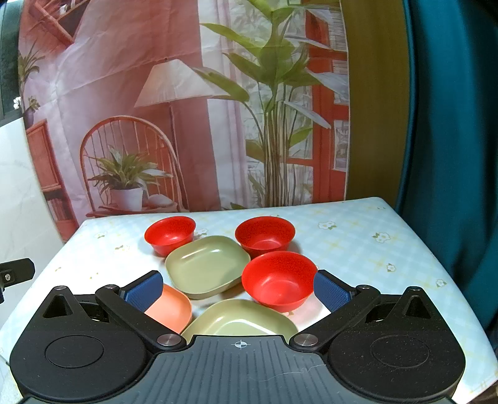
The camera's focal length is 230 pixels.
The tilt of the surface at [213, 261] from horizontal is 4°.
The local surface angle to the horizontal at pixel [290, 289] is 8°.
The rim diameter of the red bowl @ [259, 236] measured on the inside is 108mm.
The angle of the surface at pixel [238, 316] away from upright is 50°.
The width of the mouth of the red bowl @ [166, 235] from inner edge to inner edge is 103mm.
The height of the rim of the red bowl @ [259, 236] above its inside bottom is 44mm.
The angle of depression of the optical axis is 25°.
